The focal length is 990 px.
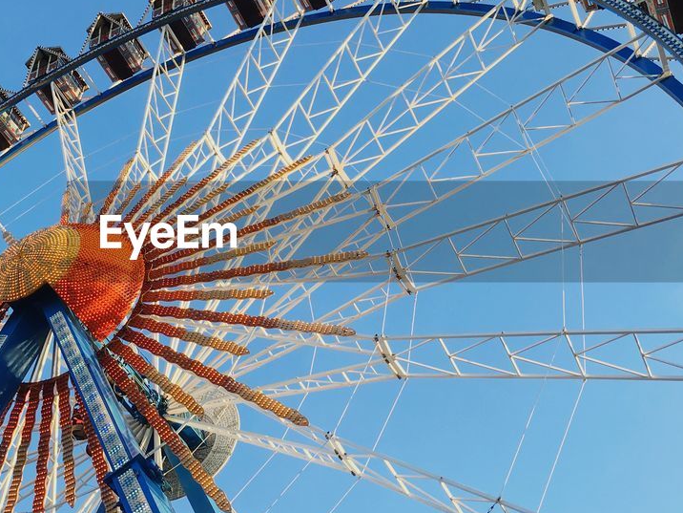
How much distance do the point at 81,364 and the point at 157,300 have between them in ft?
6.35

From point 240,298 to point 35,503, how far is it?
159 inches

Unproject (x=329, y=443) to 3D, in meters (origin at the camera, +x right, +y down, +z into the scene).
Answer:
(-0.17, 2.54, 13.63)

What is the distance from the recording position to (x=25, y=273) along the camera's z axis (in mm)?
14886

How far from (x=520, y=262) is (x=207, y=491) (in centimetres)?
551

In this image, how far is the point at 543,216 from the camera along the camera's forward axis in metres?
14.8

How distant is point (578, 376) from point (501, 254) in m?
2.45

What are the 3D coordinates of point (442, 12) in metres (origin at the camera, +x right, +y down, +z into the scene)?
(1.93, -4.71, 19.38)

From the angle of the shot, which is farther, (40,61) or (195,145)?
(40,61)

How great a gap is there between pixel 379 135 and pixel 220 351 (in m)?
4.68

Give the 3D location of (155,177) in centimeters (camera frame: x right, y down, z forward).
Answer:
(-331, -141, 1752)

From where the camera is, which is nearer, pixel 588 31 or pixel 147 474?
pixel 147 474

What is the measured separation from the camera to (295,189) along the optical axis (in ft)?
53.7

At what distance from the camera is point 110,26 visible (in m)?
23.2

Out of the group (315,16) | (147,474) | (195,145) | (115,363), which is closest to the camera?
(147,474)

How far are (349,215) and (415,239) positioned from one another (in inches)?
52.3

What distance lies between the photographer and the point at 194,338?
14196mm

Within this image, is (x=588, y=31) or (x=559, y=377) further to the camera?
(x=588, y=31)

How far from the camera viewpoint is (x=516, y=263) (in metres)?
14.8

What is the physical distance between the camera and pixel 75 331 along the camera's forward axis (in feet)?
45.7

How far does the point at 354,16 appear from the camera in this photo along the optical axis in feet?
67.8

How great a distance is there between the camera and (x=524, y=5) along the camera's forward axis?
17748 mm

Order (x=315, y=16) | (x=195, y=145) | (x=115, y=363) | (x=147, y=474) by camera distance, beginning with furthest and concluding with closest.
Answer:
(x=315, y=16), (x=195, y=145), (x=115, y=363), (x=147, y=474)
